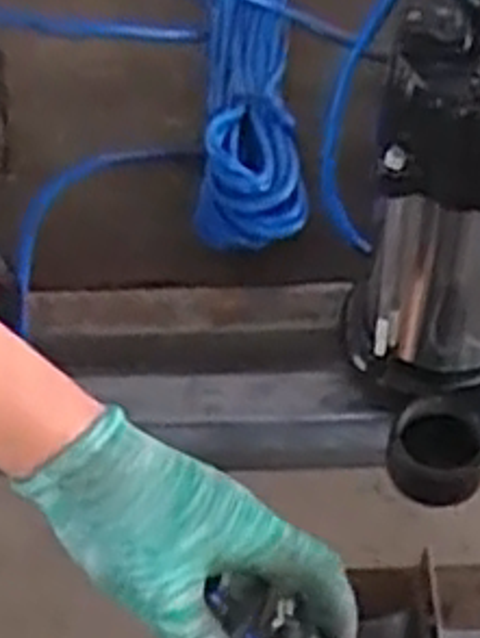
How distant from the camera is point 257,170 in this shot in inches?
32.51

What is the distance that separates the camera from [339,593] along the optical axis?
1.867 ft

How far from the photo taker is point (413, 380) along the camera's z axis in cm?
73.2

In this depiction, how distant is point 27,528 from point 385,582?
1008mm

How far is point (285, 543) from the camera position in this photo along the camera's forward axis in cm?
55.8

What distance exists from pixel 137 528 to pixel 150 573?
0.071ft

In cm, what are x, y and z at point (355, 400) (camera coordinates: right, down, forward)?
(7.0, 5.0, 76.4)

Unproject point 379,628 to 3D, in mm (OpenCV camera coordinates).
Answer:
(72, 160, 640)

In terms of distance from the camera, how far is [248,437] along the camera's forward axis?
75.9cm

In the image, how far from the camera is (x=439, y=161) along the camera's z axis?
23.67 inches

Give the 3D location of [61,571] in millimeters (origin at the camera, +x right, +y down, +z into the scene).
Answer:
(-226, 319, 1568)

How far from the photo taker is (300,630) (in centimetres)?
58.2

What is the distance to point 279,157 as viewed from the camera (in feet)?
2.756

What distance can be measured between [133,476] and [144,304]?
0.282 meters

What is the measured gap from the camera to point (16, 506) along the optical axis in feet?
5.299
